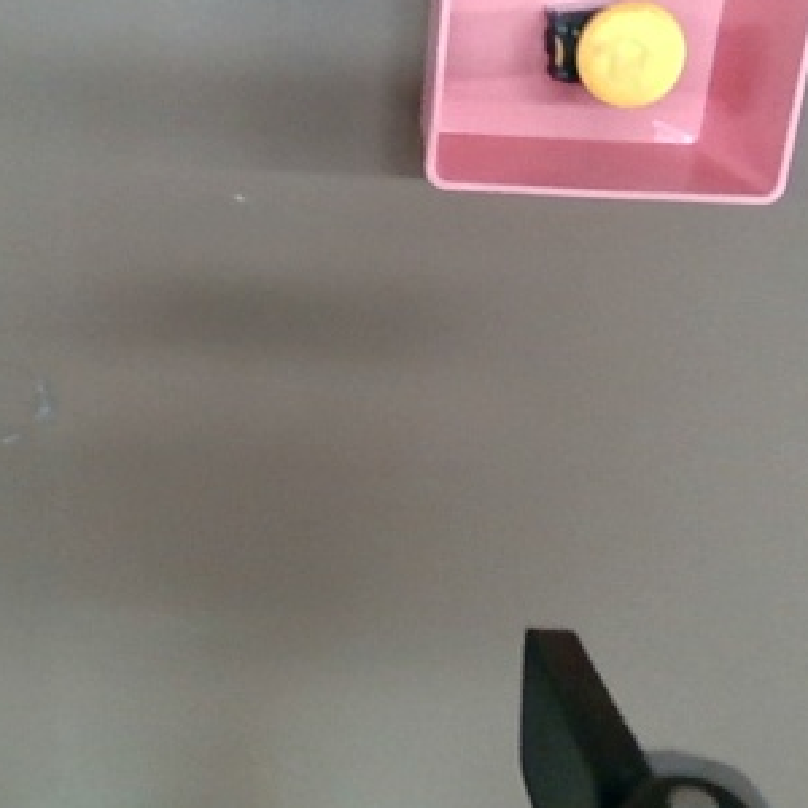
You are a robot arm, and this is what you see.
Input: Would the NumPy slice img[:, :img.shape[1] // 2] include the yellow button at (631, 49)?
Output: no
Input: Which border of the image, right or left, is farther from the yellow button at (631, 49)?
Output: left
